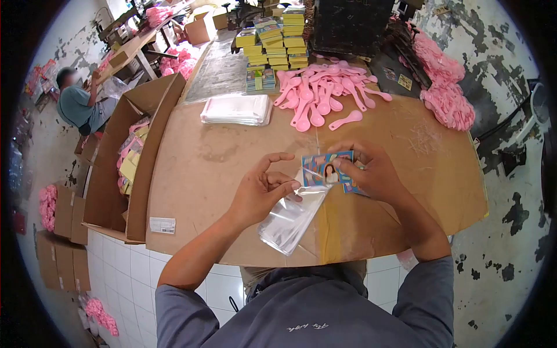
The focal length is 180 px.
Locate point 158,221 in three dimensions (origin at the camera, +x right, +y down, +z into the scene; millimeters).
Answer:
(-320, 125, 364)

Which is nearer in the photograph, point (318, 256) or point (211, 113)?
point (318, 256)

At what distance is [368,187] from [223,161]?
32.5 cm

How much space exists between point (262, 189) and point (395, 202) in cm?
22.6

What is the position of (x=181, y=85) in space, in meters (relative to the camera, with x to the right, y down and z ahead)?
(-0.380, -0.327, 0.530)

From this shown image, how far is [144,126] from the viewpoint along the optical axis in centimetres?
59.4

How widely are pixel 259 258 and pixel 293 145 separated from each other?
10.51 inches

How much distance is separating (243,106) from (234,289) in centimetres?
99.9

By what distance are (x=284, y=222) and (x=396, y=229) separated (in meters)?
0.270

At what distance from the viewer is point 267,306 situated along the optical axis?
28.9cm

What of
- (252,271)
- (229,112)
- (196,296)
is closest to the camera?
(196,296)

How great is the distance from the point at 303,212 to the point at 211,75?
1.889 feet

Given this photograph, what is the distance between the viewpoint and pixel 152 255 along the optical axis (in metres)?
1.109

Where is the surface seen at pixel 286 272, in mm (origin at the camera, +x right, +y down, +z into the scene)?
(10, 285, 451)

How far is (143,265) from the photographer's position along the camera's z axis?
104.2 centimetres

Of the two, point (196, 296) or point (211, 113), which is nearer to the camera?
point (196, 296)

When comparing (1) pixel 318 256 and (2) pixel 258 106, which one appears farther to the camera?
(2) pixel 258 106

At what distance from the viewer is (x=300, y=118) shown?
43.9 centimetres

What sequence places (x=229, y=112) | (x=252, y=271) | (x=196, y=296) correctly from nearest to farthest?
(x=196, y=296) < (x=229, y=112) < (x=252, y=271)

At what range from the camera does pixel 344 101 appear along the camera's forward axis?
1.554 ft

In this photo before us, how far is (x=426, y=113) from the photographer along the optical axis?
46.5 centimetres

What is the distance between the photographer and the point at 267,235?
355 millimetres

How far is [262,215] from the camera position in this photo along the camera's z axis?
0.963ft
